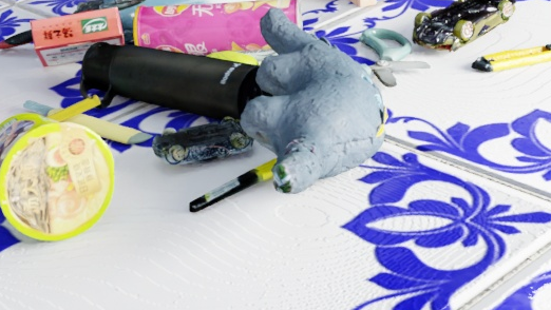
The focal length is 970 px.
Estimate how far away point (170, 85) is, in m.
1.08
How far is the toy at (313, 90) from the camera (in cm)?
94.8
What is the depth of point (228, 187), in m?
0.92
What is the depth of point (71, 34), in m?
1.22
